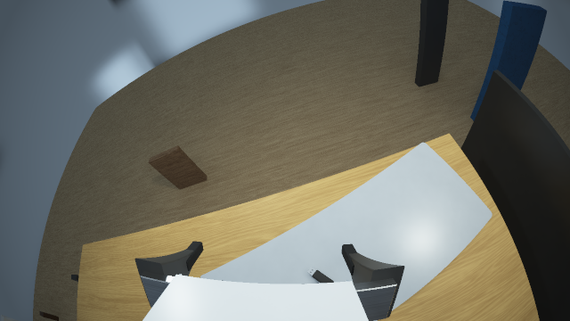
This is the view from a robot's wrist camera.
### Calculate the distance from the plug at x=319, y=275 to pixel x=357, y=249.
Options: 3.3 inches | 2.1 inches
3.3 inches

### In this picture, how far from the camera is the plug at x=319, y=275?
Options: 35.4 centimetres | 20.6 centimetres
35.4 centimetres

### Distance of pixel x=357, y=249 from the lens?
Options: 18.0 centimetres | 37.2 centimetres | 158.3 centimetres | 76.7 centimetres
37.2 centimetres

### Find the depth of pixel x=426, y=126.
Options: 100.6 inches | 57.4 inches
57.4 inches

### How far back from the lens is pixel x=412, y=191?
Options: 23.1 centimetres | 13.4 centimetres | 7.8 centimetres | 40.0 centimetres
40.0 centimetres

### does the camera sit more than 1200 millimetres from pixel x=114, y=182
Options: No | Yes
Yes

